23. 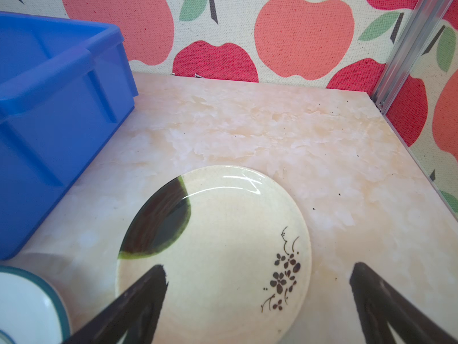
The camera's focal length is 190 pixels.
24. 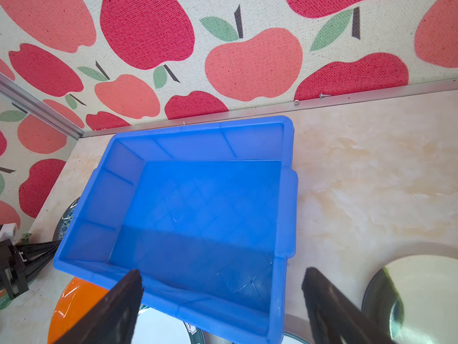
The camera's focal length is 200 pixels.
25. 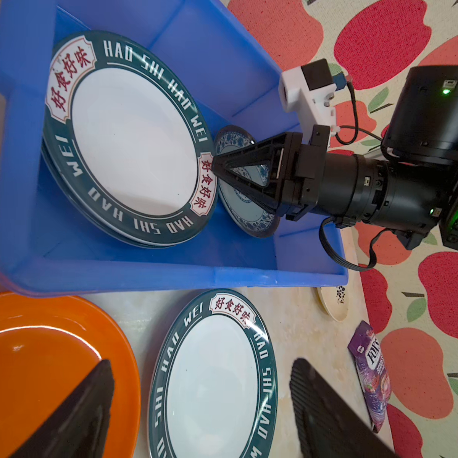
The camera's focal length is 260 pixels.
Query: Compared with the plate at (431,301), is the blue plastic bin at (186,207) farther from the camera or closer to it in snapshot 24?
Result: farther
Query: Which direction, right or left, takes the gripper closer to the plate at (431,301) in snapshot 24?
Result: right
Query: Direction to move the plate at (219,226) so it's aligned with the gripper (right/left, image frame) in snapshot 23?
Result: right
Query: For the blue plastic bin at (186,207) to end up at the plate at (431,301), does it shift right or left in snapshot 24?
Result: right
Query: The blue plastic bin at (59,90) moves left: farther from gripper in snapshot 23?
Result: yes
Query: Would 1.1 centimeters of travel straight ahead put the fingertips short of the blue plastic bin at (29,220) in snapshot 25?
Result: yes
